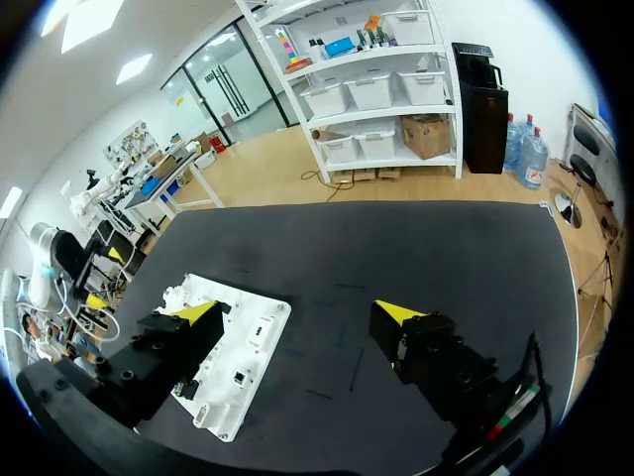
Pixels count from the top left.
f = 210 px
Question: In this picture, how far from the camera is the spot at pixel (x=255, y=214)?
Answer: 51.2 centimeters

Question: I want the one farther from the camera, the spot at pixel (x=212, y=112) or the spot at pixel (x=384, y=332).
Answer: the spot at pixel (x=212, y=112)

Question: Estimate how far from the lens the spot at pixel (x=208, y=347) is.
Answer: 8.2 centimeters

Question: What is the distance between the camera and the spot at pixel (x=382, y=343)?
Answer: 9.0 centimeters

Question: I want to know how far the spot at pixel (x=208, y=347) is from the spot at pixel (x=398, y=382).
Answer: 21.5 centimeters

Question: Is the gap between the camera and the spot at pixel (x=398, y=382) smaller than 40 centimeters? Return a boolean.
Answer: true

